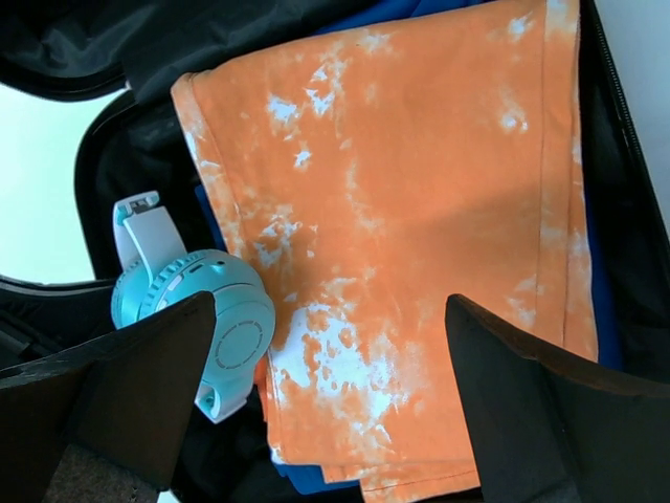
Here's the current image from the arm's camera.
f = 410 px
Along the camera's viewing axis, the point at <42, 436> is 6.5 centimeters out.
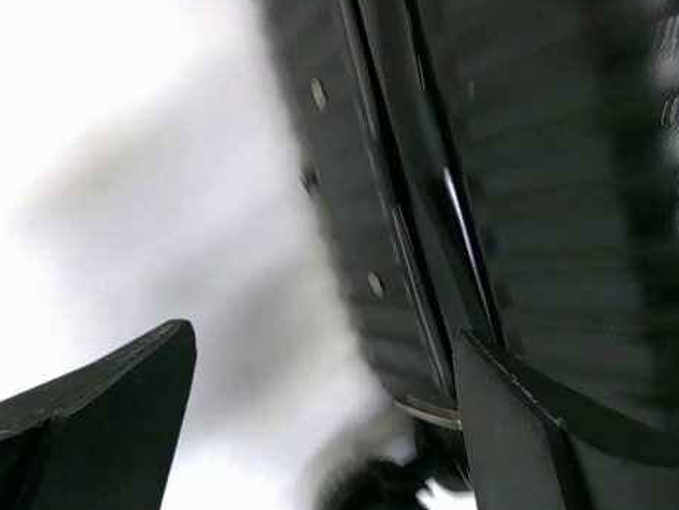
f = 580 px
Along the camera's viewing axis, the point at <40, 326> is 26.6 centimeters out.
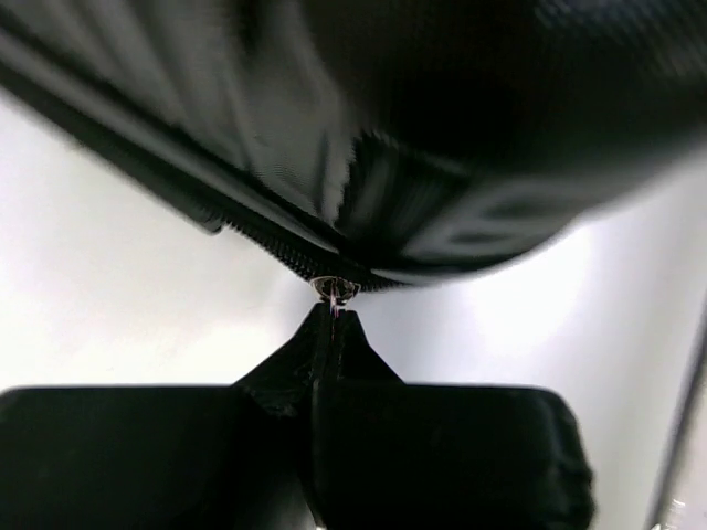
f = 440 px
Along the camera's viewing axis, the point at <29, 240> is 23.3 centimeters out.
